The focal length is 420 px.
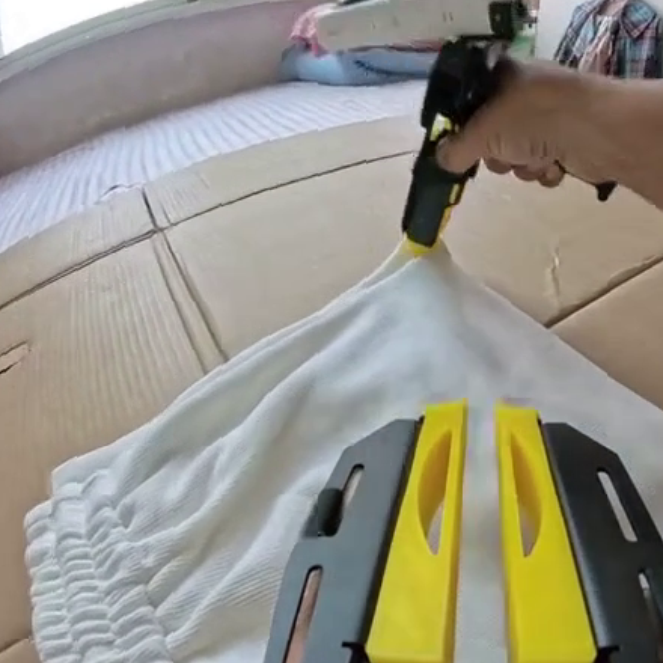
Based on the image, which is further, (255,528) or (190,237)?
(190,237)

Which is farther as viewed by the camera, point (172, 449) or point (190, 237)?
point (190, 237)

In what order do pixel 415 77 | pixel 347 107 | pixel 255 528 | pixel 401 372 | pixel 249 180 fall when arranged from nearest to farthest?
pixel 255 528 → pixel 401 372 → pixel 249 180 → pixel 347 107 → pixel 415 77

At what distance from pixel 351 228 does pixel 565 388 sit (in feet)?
1.488

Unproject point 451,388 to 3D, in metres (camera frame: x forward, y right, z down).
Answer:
(0.309, 0.089, 0.042)

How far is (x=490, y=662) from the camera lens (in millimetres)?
168

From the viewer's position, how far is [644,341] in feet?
1.288

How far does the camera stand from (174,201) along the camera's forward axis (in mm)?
895

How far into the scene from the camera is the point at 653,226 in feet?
1.988

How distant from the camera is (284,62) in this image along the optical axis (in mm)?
2260

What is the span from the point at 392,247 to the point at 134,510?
0.470 meters

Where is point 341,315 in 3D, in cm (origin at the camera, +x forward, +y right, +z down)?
(40.7, 0.9, -1.5)

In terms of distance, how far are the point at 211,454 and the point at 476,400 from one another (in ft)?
0.642

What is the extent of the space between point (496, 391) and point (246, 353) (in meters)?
0.215

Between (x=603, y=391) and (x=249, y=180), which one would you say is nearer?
(x=603, y=391)

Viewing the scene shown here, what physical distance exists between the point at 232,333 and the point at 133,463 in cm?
22.9

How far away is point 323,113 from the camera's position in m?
1.469

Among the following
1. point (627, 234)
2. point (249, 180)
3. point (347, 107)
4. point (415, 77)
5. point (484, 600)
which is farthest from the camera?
point (415, 77)

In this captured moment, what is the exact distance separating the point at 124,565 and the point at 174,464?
83 millimetres

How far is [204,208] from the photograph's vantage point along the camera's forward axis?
2.727 ft

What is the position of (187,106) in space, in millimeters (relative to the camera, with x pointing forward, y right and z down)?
(2125, -819, -1182)

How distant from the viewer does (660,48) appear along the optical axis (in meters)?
1.648

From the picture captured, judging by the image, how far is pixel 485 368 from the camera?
319mm
